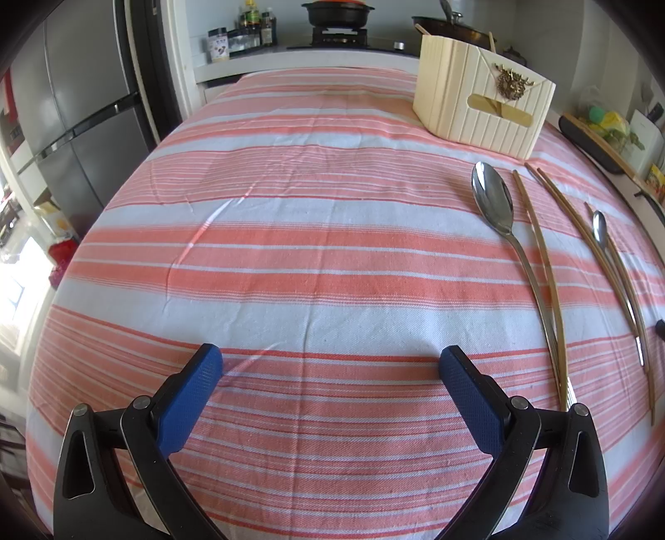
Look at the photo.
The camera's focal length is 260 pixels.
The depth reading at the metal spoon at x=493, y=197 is 16.3 centimeters.
